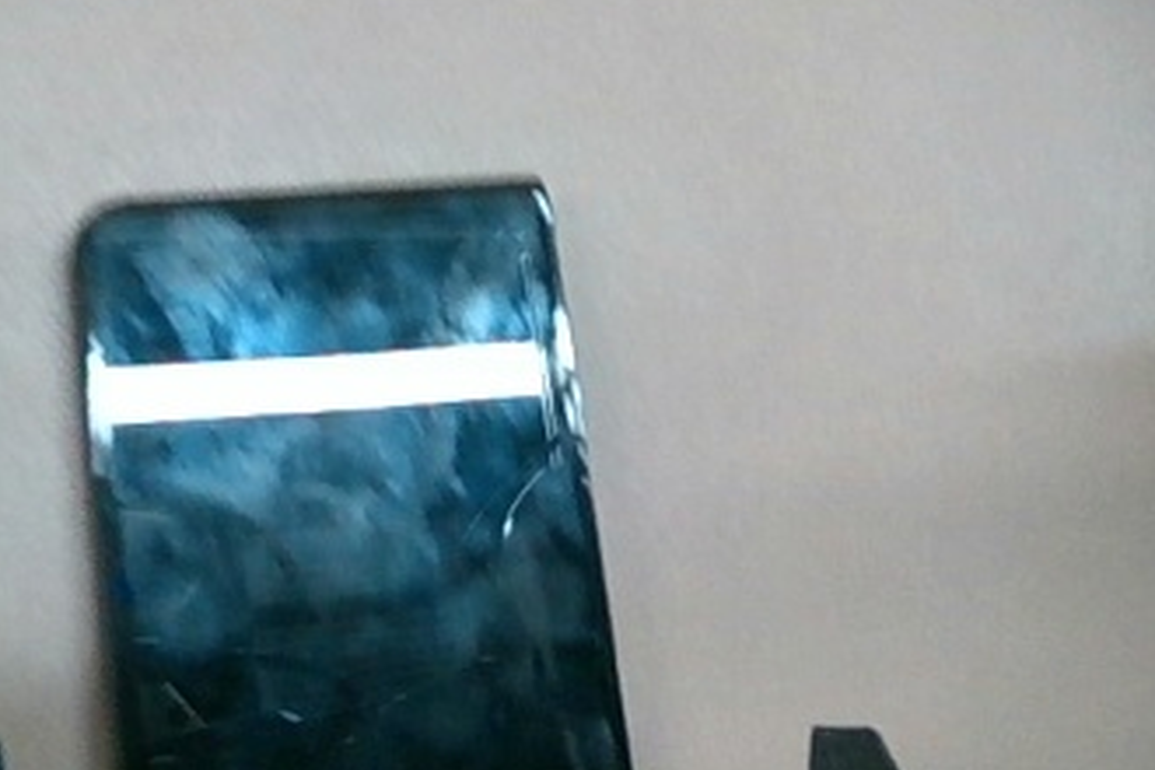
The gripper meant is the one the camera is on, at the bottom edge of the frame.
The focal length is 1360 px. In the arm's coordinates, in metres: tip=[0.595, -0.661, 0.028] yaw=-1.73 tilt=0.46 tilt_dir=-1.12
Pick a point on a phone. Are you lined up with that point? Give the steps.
Phone: pixel (351, 614)
Spot straight below the gripper: (355, 724)
Offset right in the picture ≈ 0.000 m
Offset up in the picture ≈ 0.015 m
Picture right, in the arm's axes = (cos(yaw), sin(yaw)) = (cos(-1.73), sin(-1.73)) = (-0.159, -0.987)
Picture up, in the arm's axes = (-sin(yaw), cos(yaw)) = (0.987, -0.159)
Move = offset right * picture right + offset up * picture up = 0.000 * (-0.159, -0.987) + 0.015 * (0.987, -0.159) = (0.015, -0.002) m
New position = tip + move = (0.595, -0.661) + (0.015, -0.002) = (0.610, -0.663) m
Distance to move = sqrt(0.015^2 + (-0.002)^2) = 0.015 m
Lined up (within 0.02 m)? 0.015 < 0.02, so yes
